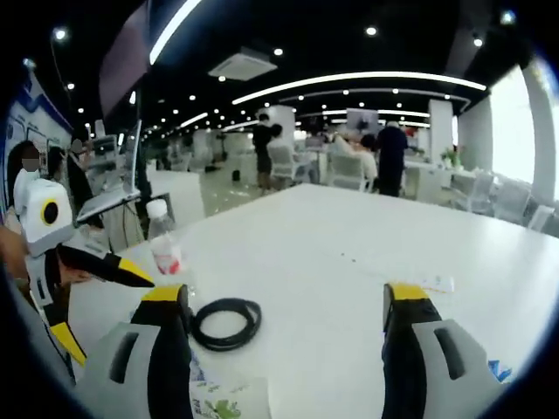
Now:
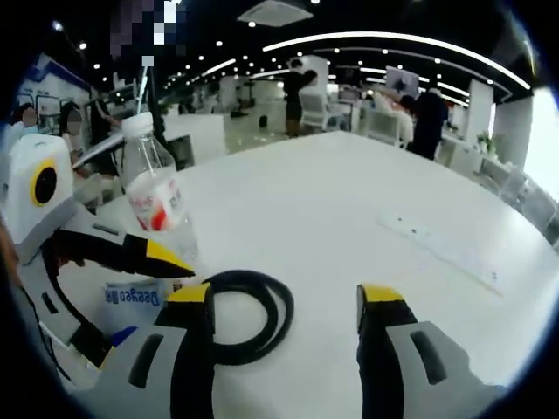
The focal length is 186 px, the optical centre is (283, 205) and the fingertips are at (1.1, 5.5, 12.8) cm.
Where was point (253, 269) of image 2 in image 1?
[237, 296]
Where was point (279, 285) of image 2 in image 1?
[253, 304]
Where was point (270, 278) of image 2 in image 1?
[248, 301]
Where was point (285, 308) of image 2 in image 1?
[257, 317]
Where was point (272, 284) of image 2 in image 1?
[249, 304]
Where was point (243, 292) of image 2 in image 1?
[230, 311]
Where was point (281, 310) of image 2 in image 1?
[255, 318]
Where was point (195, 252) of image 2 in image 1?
[195, 291]
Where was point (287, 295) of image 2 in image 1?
[258, 309]
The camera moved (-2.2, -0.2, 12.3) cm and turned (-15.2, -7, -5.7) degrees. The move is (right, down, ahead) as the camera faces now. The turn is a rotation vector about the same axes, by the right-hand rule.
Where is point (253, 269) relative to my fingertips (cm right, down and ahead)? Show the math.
In image 1: (237, 296)
Lens distortion: too large to triangulate
Estimated depth ≈ 20.0 cm
Right of the camera ≈ -3.4 cm
Down from the camera ≈ 7.2 cm
Offset = (right, down, depth) - fingertips = (-3.4, 7.2, 20.0) - (1.1, 5.5, 12.8) = (-4.5, 1.7, 7.2) cm
Between the fingers? no
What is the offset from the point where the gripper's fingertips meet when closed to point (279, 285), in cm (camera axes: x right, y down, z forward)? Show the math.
In image 1: (253, 304)
Lens distortion: too large to triangulate
Estimated depth ≈ 17.3 cm
Right of the camera ≈ -0.5 cm
Down from the camera ≈ 7.9 cm
Offset = (right, down, depth) - fingertips = (-0.5, 7.9, 17.3) - (1.1, 5.5, 12.8) = (-1.6, 2.4, 4.5) cm
Between the fingers? no
